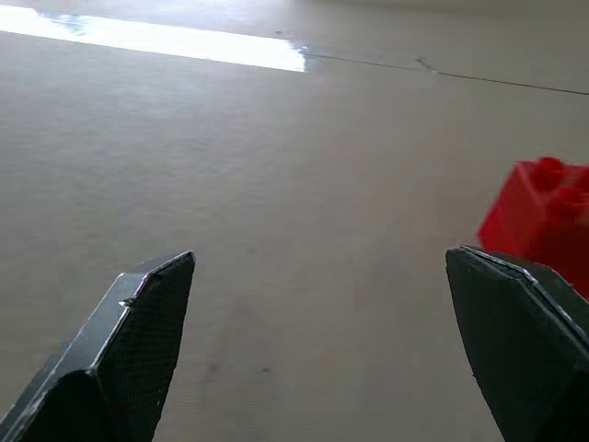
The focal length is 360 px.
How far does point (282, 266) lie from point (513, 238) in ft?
0.271

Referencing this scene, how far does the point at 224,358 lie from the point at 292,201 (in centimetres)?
7.6

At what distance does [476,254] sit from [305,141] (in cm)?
12.4

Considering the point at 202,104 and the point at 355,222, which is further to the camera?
the point at 202,104

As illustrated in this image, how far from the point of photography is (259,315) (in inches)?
4.69

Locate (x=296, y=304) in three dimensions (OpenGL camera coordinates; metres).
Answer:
(0.003, -0.028, -0.123)

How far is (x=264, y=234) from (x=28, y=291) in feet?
0.278

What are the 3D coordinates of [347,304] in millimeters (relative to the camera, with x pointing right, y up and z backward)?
(19, -28, -123)

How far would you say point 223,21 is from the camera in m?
0.326

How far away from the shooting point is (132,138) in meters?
0.195

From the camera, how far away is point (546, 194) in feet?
0.402

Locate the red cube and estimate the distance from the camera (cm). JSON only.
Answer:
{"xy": [543, 216], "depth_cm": 11.8}

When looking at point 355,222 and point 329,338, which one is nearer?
point 329,338

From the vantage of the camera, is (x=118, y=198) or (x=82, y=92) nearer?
(x=118, y=198)

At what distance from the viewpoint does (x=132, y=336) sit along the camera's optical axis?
6.6 cm

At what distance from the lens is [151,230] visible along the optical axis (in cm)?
14.8

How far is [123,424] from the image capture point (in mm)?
62

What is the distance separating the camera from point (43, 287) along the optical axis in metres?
0.128
